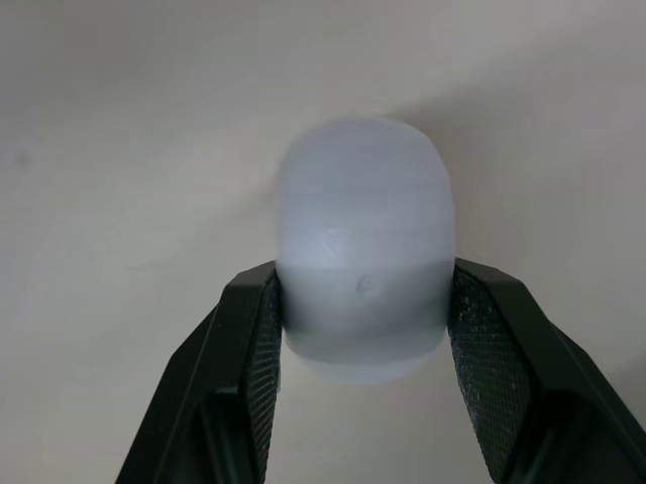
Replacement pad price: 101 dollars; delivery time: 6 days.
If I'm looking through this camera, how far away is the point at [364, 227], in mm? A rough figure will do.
Roughly 78 mm.
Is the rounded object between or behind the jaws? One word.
Between
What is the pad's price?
101 dollars
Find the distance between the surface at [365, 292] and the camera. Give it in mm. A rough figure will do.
Around 80 mm.
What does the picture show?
Two black gripper fingers are on either side of a smooth, whitish rounded object above a pale surface.
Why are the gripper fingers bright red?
They aren't red; they are black.
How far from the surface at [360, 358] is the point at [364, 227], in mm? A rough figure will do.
Looks like 30 mm.
